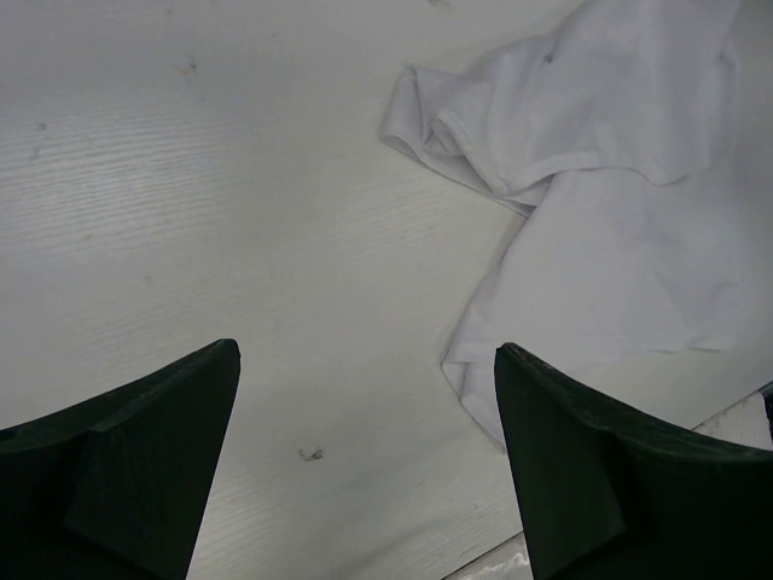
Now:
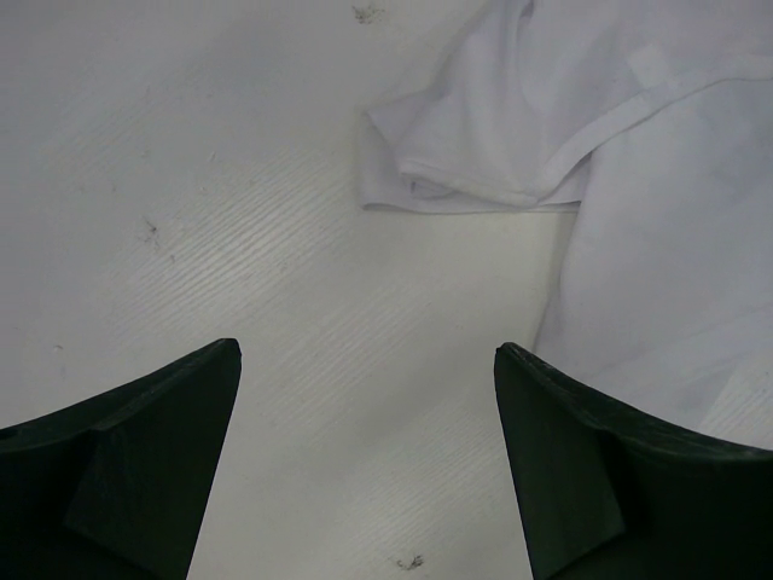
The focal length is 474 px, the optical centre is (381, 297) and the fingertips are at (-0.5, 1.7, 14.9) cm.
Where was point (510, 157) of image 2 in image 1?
[504, 151]
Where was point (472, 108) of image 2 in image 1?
[495, 102]
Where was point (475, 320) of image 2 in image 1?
[433, 266]
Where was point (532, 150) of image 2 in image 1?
[519, 153]
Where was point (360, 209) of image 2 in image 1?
[378, 138]
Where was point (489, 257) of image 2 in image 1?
[459, 222]
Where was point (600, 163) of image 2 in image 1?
[557, 186]
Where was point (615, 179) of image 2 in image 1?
[560, 202]
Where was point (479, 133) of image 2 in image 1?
[493, 121]
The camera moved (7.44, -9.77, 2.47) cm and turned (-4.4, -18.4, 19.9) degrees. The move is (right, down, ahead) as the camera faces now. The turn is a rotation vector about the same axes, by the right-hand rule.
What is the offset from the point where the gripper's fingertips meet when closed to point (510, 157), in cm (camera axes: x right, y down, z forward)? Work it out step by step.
In image 1: (504, 151)
Lens distortion: small
Without the rotation = (504, 151) rotated by (4.4, 18.4, -19.9) degrees = (613, 20)
Parallax in y = 20 - 157 = -137 px
Pixels from centre = 20 - 297 = -277 px
Depth = (focal length · move down - pixels from centre · move ahead) / parallax = (474 · (-9.77) - (-277) · 2.47) / (-137) = (-4630.98 - (-684.19)) / (-137) = -3946.79 / (-137) = 28.8 cm
Right of the camera = (x - centre x) · depth / focal length = (510 - 381) · 28.8 / 474 = 7.8 cm
Down from the camera = (y - centre y) · depth / focal length = (157 - 297) · 28.8 / 474 = -8.5 cm
Offset = (right, down, depth) - fingertips = (7.8, -8.5, 28.8) - (-0.5, 1.7, 14.9) = (8.3, -10.2, 13.9) cm
Would the fingertips close on that exact spot? no
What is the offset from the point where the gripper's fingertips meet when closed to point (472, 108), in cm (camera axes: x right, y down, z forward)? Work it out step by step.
In image 1: (495, 102)
Lens distortion: small
Without the rotation = (495, 102) rotated by (4.4, 18.4, -19.9) degrees = (583, -29)
Parallax in y = -29 - 108 = -137 px
Pixels from centre = -29 - 297 = -326 px
Depth = (focal length · move down - pixels from centre · move ahead) / parallax = (474 · (-9.77) - (-326) · 2.47) / (-137) = (-4630.98 - (-805.22)) / (-137) = -3825.76 / (-137) = 27.9 cm
Right of the camera = (x - centre x) · depth / focal length = (472 - 381) · 27.9 / 474 = 5.4 cm
Down from the camera = (y - centre y) · depth / focal length = (108 - 297) · 27.9 / 474 = -11.1 cm
Offset = (right, down, depth) - fingertips = (5.4, -11.1, 27.9) - (-0.5, 1.7, 14.9) = (5.9, -12.8, 13.0) cm
Would the fingertips close on that exact spot? no
